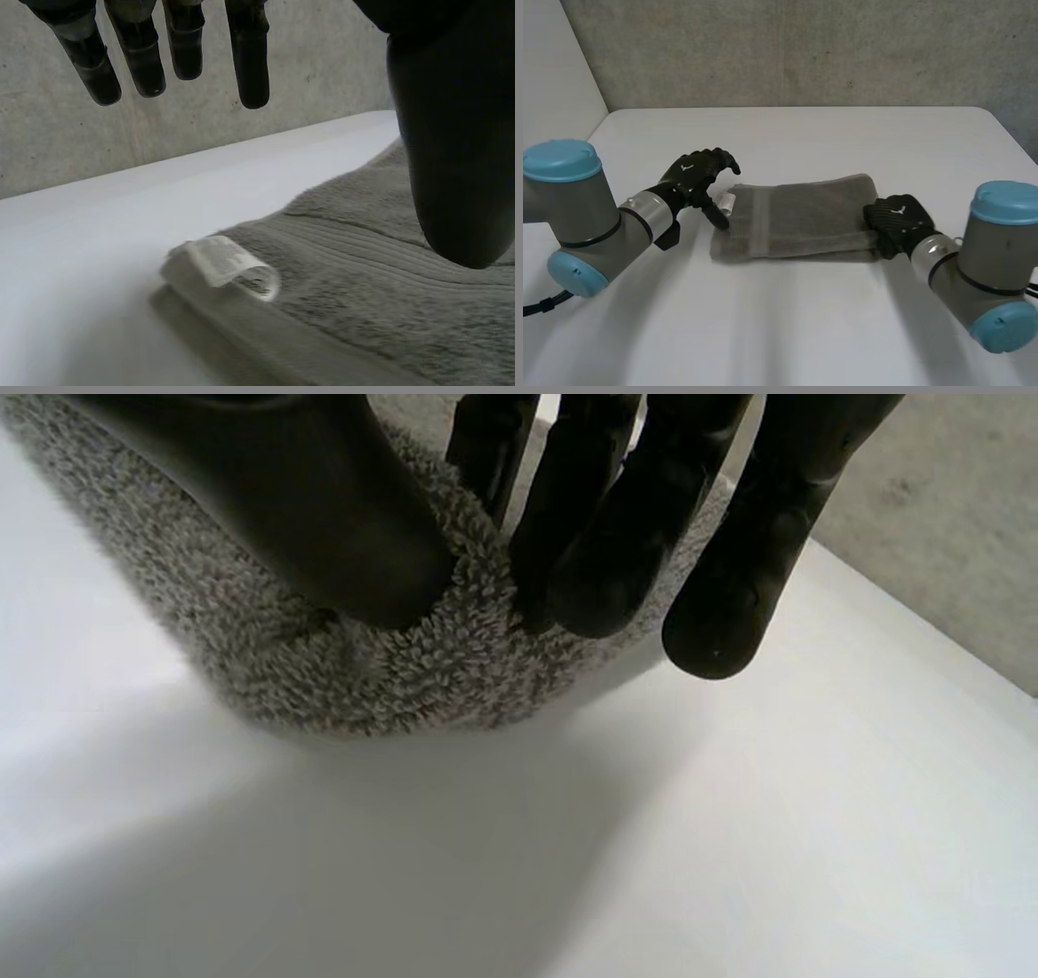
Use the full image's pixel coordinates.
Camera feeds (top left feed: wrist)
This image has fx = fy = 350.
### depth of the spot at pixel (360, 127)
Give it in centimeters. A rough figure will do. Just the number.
75

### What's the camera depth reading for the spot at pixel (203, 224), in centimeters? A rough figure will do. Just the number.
36

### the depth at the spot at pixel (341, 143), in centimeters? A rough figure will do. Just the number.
62

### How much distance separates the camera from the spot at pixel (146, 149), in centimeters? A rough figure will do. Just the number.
62

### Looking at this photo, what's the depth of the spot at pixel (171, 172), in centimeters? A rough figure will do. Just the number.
55

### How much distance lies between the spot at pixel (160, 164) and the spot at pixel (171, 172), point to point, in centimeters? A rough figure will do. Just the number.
6

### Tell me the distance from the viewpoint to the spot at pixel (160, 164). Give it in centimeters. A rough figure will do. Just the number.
60

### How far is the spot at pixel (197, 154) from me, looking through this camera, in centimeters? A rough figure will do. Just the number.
65

